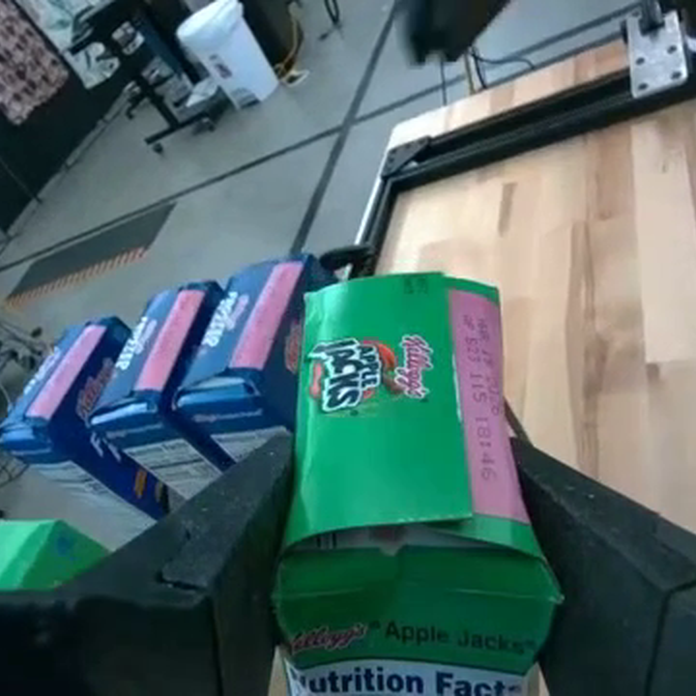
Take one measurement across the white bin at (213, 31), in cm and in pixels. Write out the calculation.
Physical size ≈ 36.4 cm
Edges: (205, 67), (255, 42)
Size in pixels = sqrt((255 - 205)^2 + (67 - 42)^2) = 56 px
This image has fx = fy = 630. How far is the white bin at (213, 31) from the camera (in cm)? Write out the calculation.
Depth = focal length * physical size / size in pixels = 630 * 36.4 / 56 = 409.5 cm
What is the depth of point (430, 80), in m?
3.056
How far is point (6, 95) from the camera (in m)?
4.974
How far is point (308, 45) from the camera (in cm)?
444.7
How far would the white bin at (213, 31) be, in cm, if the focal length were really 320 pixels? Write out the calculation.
Depth = focal length * physical size / size in pixels = 320 * 36.4 / 56 = 208.0 cm
